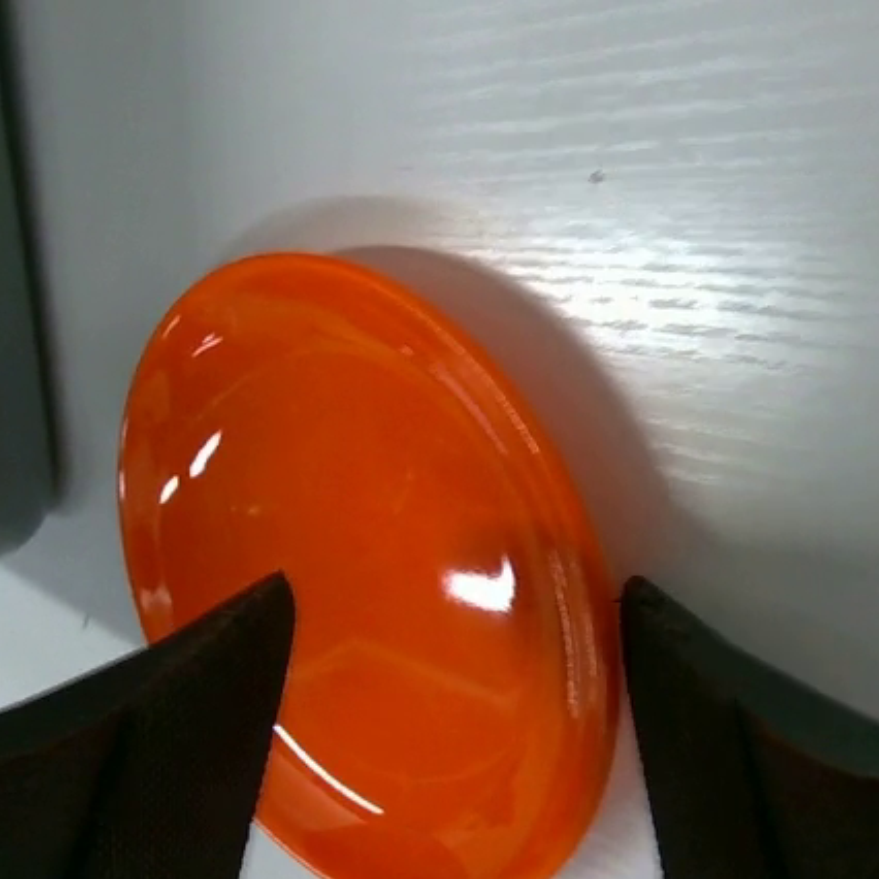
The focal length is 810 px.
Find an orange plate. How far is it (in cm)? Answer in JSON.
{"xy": [320, 432], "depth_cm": 16.8}
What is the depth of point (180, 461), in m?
0.197
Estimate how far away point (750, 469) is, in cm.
12.9
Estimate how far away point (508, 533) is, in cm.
14.5
